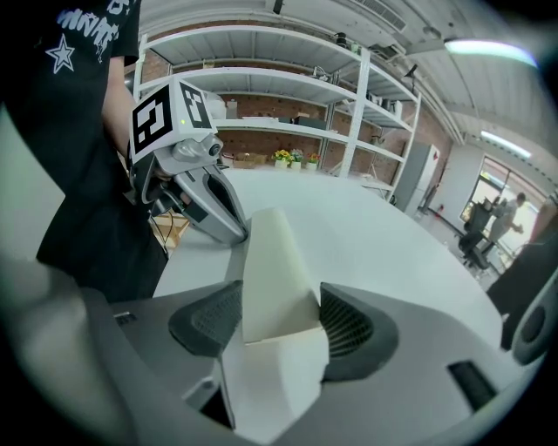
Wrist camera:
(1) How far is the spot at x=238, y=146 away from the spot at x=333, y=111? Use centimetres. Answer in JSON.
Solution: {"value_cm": 133.2}
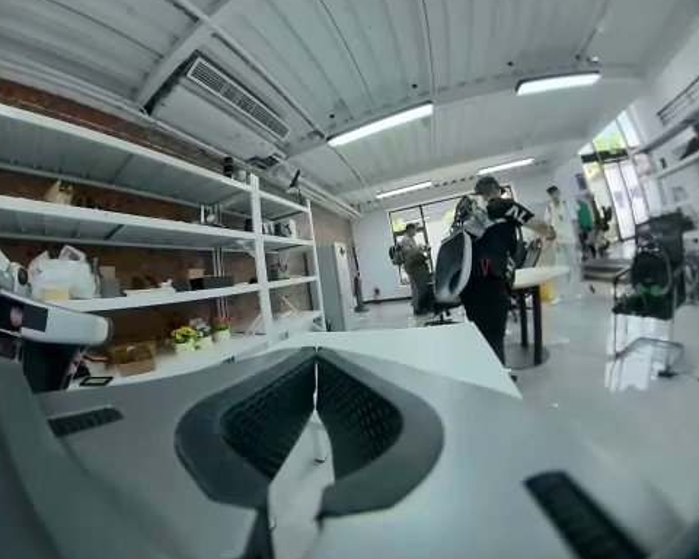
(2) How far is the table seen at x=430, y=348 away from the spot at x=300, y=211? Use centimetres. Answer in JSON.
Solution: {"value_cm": 229.6}
